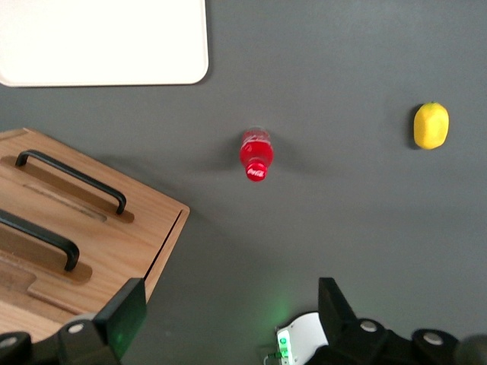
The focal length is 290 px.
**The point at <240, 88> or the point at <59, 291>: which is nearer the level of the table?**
The point at <240, 88>.

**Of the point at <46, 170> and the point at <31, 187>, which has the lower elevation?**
The point at <46, 170>.

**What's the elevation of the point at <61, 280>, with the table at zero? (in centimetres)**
29.1 centimetres.

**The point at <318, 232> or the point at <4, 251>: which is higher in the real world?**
The point at <4, 251>.

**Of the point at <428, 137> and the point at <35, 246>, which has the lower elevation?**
The point at <428, 137>.

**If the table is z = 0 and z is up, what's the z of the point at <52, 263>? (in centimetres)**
27.6 centimetres.

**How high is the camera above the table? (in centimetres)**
54.1 centimetres.

